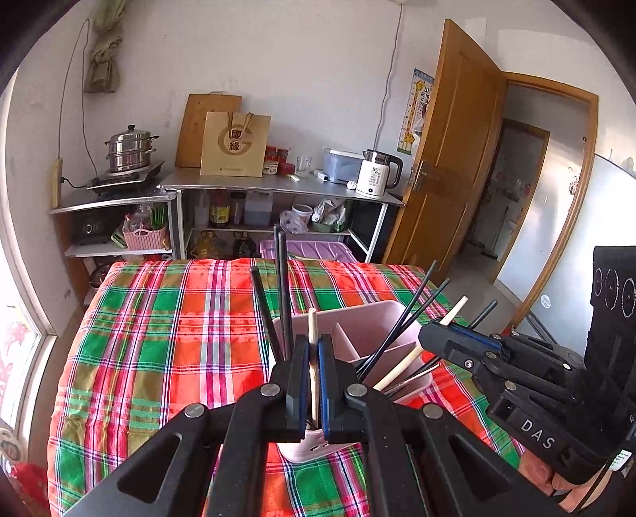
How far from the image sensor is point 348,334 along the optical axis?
251 millimetres

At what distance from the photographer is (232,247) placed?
4.897 feet

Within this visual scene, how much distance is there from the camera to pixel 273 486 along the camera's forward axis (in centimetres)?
18.2

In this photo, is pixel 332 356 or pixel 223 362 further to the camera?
pixel 223 362

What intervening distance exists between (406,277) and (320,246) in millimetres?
917

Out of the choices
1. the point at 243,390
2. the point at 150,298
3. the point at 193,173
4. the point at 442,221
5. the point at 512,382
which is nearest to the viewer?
the point at 512,382

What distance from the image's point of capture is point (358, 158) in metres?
1.21

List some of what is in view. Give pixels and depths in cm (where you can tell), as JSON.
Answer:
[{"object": "steamer pot", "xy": [129, 149], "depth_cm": 76.1}, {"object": "pale wooden chopstick", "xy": [313, 330]}, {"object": "white kettle", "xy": [376, 173], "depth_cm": 108.5}, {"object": "caddy", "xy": [378, 318], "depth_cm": 26.1}, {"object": "paper bag", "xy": [235, 145], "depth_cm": 98.7}, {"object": "wooden door", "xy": [449, 159], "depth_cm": 116.7}]

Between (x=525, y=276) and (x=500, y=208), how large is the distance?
149.6cm

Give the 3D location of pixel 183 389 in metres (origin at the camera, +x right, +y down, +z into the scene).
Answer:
(-0.165, 0.139, 0.252)

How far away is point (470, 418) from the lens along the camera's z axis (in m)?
0.28

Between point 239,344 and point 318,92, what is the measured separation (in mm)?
1447

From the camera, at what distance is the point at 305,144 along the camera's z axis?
1.32 metres

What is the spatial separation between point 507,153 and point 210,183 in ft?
12.27

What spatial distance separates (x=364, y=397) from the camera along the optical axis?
0.07 m

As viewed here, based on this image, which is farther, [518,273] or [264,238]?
[518,273]

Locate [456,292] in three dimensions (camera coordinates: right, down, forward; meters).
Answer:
(1.343, 0.129, 2.052)

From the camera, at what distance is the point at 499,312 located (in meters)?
1.92
